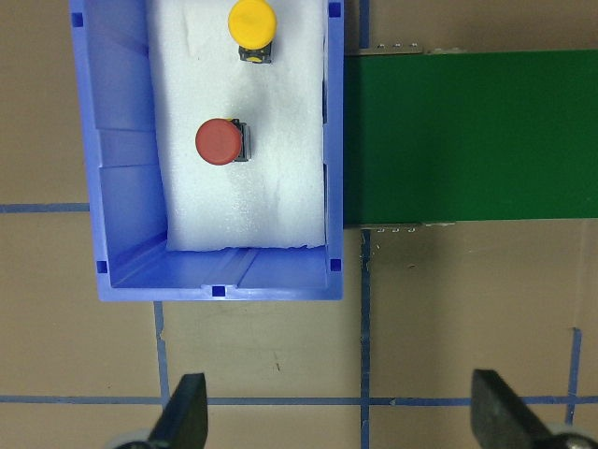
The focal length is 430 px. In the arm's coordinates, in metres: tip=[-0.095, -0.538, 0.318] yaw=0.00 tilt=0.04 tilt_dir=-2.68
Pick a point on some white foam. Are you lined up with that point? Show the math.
White foam: pixel (263, 201)
Going straight down, the gripper lands at: (326, 267)
Offset right in the picture ≈ -0.063 m
Offset up in the picture ≈ 0.047 m
Picture right, in the arm's axes = (cos(yaw), sin(yaw)) = (cos(0.00), sin(0.00)) = (1.000, 0.000)
Picture up, in the arm's axes = (-sin(yaw), cos(yaw)) = (0.000, 1.000)
Move = offset right * picture right + offset up * picture up = -0.063 * (1.000, 0.000) + 0.047 * (0.000, 1.000) = (-0.063, 0.047) m
New position = tip + move = (-0.095, -0.538) + (-0.063, 0.047) = (-0.158, -0.491) m
Distance to move = sqrt((-0.063)^2 + 0.047^2) = 0.079 m
Lined up (within 0.02 m)? 0.079 >= 0.02, so no
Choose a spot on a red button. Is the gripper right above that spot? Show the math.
Red button: pixel (219, 140)
Going straight down, the gripper lands at: (326, 267)
Offset right in the picture ≈ -0.086 m
Offset up in the picture ≈ 0.103 m
Picture right, in the arm's axes = (cos(yaw), sin(yaw)) = (cos(0.00), sin(0.00)) = (1.000, 0.000)
Picture up, in the arm's axes = (-sin(yaw), cos(yaw)) = (0.000, 1.000)
Move = offset right * picture right + offset up * picture up = -0.086 * (1.000, 0.000) + 0.103 * (0.000, 1.000) = (-0.086, 0.103) m
New position = tip + move = (-0.095, -0.538) + (-0.086, 0.103) = (-0.181, -0.435) m
Distance to move = sqrt((-0.086)^2 + 0.103^2) = 0.134 m
Lined up (within 0.02 m)? 0.134 >= 0.02, so no
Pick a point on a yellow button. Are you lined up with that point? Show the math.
Yellow button: pixel (252, 18)
Going straight down, the gripper lands at: (326, 267)
Offset right in the picture ≈ -0.055 m
Offset up in the picture ≈ 0.197 m
Picture right, in the arm's axes = (cos(yaw), sin(yaw)) = (cos(0.00), sin(0.00)) = (1.000, 0.000)
Picture up, in the arm's axes = (-sin(yaw), cos(yaw)) = (0.000, 1.000)
Move = offset right * picture right + offset up * picture up = -0.055 * (1.000, 0.000) + 0.197 * (0.000, 1.000) = (-0.055, 0.197) m
New position = tip + move = (-0.095, -0.538) + (-0.055, 0.197) = (-0.150, -0.341) m
Distance to move = sqrt((-0.055)^2 + 0.197^2) = 0.205 m
Lined up (within 0.02 m)? 0.205 >= 0.02, so no
